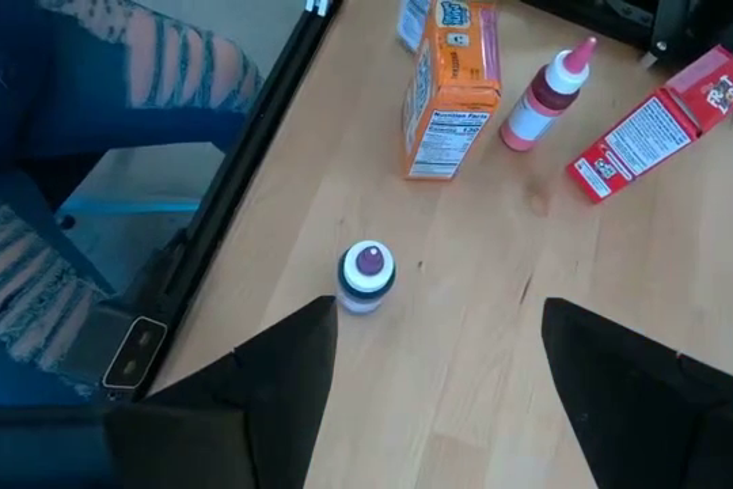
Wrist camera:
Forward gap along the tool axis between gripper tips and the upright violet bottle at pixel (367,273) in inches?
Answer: Around 4.9 inches.
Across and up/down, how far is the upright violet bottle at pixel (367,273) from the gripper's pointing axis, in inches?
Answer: 1.2 inches to the left; 1.8 inches down.
